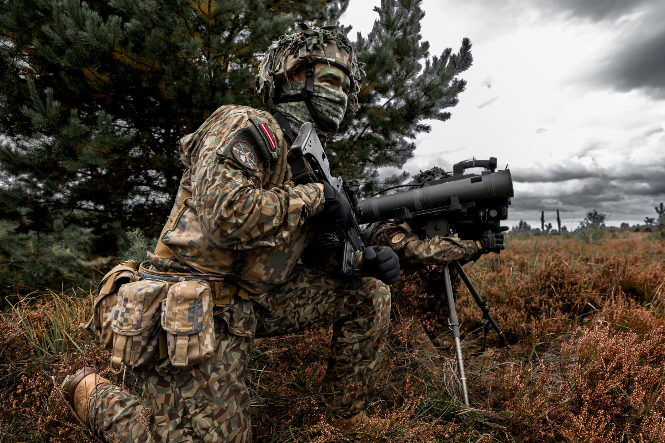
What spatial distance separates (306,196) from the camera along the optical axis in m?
1.81

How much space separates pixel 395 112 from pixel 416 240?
2826 mm

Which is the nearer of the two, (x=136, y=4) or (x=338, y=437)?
(x=338, y=437)

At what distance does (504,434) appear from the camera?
198cm

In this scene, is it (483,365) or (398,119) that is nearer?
(483,365)

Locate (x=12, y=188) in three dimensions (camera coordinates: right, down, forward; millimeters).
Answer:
(-3416, -349, 4320)

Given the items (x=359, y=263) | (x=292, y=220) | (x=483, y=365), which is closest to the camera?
(x=292, y=220)

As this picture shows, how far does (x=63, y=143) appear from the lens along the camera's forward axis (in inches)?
157

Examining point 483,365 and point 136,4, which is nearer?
point 483,365

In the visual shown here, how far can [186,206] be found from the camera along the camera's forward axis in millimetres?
1918

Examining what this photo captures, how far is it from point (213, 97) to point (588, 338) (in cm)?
391

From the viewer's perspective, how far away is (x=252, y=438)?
208cm

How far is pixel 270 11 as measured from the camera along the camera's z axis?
4416 mm

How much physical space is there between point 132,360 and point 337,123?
1583 mm

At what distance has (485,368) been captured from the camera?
107 inches

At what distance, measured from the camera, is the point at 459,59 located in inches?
204

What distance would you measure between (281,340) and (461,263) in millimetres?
1582

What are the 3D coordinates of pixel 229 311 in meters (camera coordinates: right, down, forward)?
(-0.50, 0.44, 1.88)

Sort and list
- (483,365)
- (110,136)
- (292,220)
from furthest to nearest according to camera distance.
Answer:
1. (110,136)
2. (483,365)
3. (292,220)

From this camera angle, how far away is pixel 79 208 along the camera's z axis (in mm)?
4689

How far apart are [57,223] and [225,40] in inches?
105

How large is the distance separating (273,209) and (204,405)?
0.97 m

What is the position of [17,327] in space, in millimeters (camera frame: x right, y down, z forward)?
(-2237, 761, 2847)
